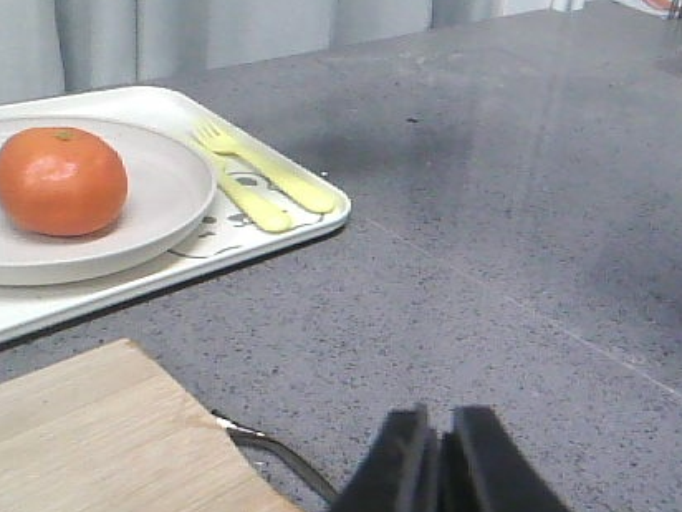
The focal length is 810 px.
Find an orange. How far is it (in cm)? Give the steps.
Location: (60, 181)
Edge pixels: (59, 128), (59, 234)
Apparent size = 234 - 128 = 106 px
Actual size ≈ 6.1 cm
Depth = focal length × actual size / apparent size = 810 × 6.1 / 106 = 46.6 cm
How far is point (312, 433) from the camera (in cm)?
38.4
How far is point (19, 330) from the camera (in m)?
0.40
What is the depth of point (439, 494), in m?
0.12
